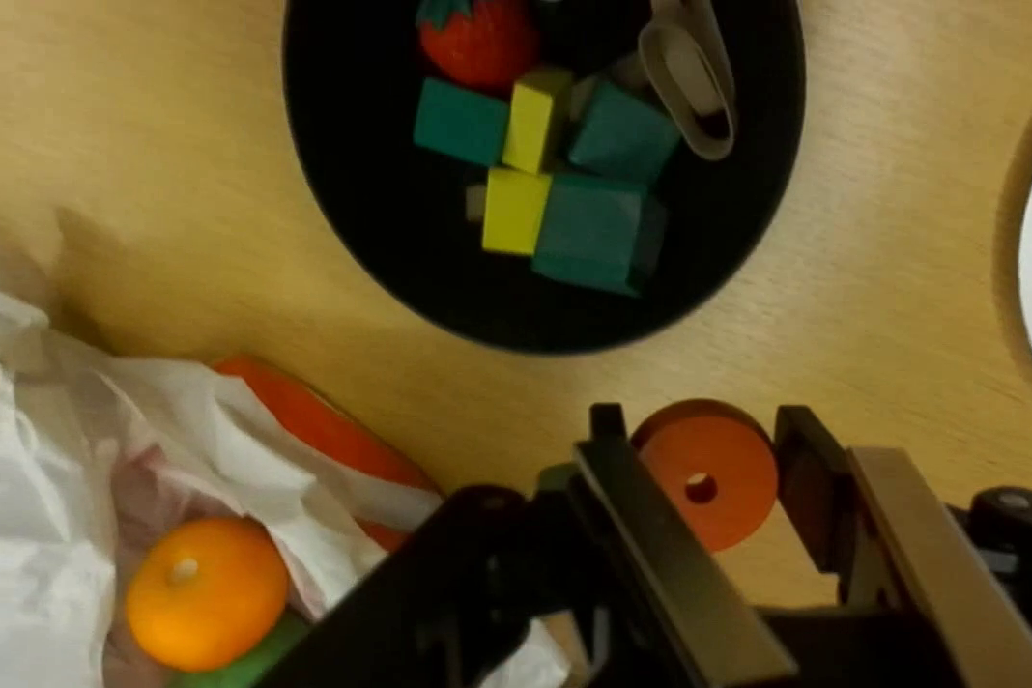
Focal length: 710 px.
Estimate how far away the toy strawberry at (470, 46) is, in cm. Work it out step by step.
Physical size ≈ 4.1 cm
Endpoints: (422, 46), (538, 46)
Apparent size = 538 - 422 = 116 px
Depth = focal length · physical size / apparent size = 710 · 4.1 / 116 = 25.1 cm
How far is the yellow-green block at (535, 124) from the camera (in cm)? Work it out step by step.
Physical size ≈ 4.0 cm
Endpoints: (527, 171), (547, 66)
Apparent size = √((547 - 527)² + (171 - 66)²) = 107 px
Depth = focal length · physical size / apparent size = 710 · 4.0 / 107 = 26.5 cm
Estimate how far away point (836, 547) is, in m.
0.14
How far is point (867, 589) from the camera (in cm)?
11.7
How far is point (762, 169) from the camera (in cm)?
24.2
